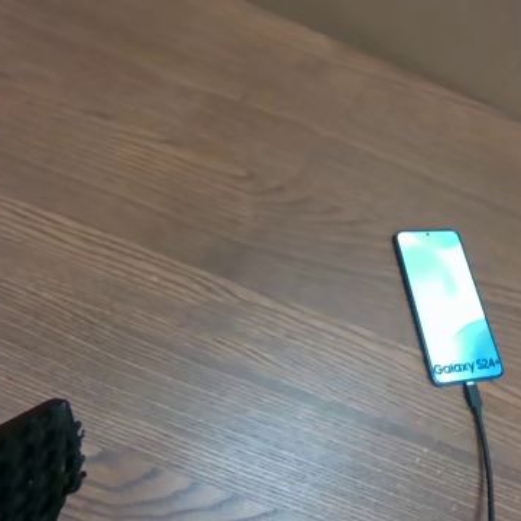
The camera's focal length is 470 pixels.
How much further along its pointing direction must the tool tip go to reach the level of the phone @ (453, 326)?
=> Roughly 12.1 inches
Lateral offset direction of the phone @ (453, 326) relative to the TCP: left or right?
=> Right
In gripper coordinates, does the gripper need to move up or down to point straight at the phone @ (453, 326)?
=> Down
